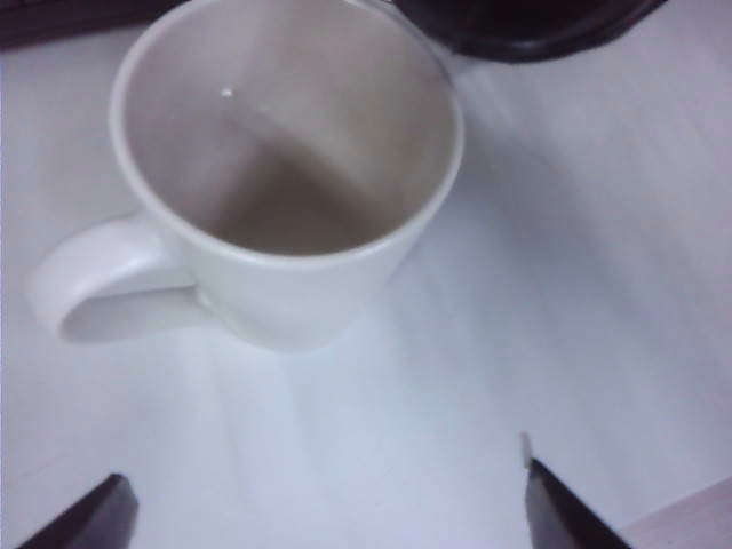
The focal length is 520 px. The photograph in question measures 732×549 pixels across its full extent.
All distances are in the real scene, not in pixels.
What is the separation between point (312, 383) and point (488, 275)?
0.335ft

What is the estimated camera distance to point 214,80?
15.1cm

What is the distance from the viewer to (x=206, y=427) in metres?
0.213

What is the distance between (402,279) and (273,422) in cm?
8.8

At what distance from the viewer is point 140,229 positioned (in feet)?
0.444

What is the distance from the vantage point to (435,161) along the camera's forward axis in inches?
5.56

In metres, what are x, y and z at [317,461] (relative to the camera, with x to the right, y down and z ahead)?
(-0.024, 0.077, 0.215)

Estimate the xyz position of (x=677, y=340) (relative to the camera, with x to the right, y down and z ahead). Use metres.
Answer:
(0.153, 0.033, 0.265)

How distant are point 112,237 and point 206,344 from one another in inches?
3.91

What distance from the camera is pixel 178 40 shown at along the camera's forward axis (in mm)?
136

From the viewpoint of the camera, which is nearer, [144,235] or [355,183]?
[144,235]

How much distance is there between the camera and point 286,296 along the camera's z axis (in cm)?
14.3

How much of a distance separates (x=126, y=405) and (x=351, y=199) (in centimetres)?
12.3

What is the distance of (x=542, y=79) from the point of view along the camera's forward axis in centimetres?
31.1

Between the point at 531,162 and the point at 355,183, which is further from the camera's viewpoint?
the point at 531,162

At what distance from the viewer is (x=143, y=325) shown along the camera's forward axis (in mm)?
221

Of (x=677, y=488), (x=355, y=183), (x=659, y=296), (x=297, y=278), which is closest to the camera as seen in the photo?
(x=297, y=278)

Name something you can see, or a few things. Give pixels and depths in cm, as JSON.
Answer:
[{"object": "white cup", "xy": [286, 172], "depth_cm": 20.9}]
